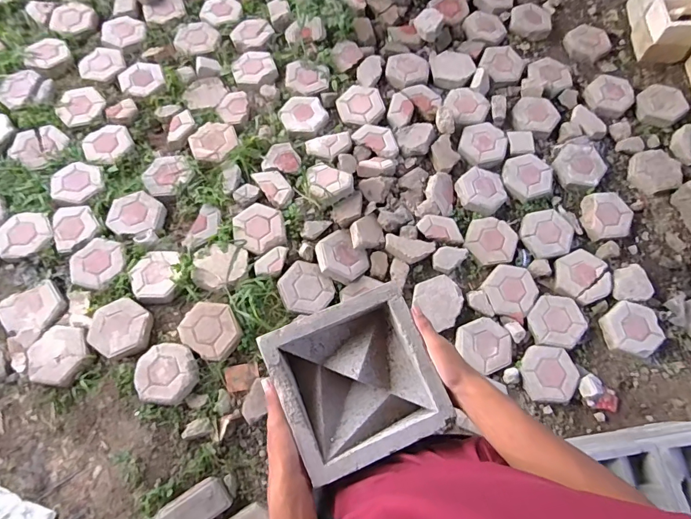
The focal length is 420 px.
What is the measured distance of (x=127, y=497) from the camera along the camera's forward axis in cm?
128.5

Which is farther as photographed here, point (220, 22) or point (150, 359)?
point (220, 22)

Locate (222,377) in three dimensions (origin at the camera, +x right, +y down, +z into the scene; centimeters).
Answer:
(-42.2, 40.8, 142.8)

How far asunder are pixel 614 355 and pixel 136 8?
2675mm

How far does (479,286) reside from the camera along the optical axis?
1.704m

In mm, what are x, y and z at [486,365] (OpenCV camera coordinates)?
(529, 398, 1543)

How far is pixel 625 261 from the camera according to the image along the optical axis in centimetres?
170.8

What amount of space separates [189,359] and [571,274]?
4.913 ft

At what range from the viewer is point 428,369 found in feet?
1.768

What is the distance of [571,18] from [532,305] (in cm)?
162.5

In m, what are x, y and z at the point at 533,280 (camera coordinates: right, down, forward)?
(0.744, 0.089, 1.645)

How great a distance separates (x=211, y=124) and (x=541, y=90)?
1.504 m

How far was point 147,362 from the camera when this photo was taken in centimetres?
140.5

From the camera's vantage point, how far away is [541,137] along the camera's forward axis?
1.895 metres

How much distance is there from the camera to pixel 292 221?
170.0 cm

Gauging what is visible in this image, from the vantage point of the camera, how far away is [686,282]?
1.697 m

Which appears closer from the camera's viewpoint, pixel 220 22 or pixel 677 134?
pixel 677 134

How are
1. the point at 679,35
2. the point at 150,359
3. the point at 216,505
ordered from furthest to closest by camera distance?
the point at 679,35 > the point at 150,359 > the point at 216,505

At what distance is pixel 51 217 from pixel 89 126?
455 mm

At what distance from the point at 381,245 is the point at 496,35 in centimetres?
126.2

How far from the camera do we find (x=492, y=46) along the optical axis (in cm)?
206.6

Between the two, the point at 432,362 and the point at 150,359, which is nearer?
the point at 432,362

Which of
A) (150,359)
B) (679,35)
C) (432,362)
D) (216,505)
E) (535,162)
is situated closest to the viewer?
(432,362)
